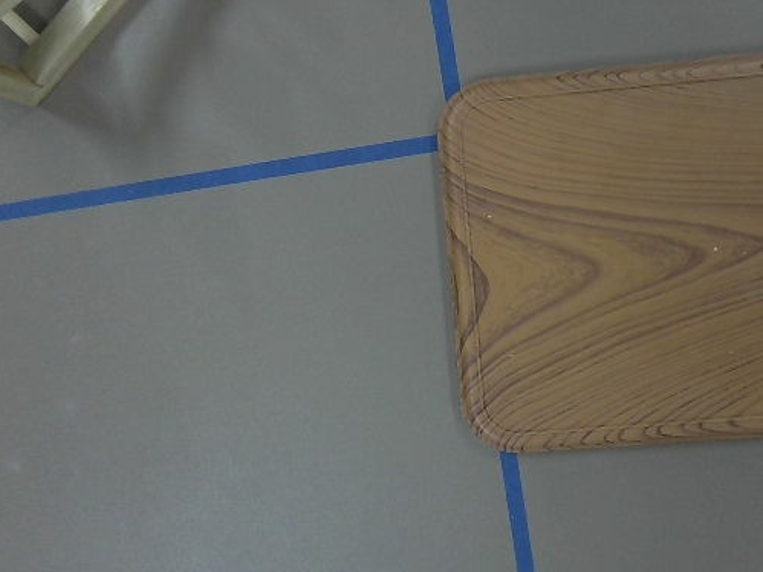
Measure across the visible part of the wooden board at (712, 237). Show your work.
Physical span ≈ 21.2 cm
Opposite edges: (700, 61), (727, 436)
Span in the image = √((727 − 700)² + (436 − 61)²) = 376 px
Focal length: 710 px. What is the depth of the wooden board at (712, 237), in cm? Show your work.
Distance = focal length × physical span / span in the image = 710 × 21.2 / 376 = 40.0 cm
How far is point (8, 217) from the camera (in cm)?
43.5
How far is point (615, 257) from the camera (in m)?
0.403
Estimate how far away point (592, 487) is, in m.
0.415
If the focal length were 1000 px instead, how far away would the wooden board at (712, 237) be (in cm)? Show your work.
Distance = focal length × physical span / span in the image = 1000 × 21.2 / 376 = 56.4 cm
